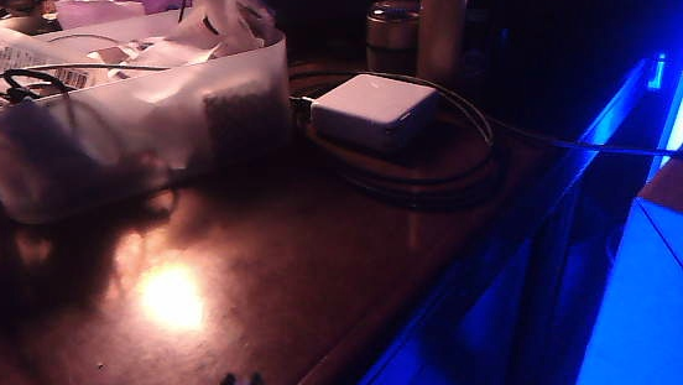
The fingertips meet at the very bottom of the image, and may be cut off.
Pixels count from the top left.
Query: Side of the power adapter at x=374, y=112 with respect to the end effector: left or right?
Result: right
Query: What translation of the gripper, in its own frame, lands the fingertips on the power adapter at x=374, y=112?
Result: 6.3 cm right, 10.9 cm down, 32.8 cm forward
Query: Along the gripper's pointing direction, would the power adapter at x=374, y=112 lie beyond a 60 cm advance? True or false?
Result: false
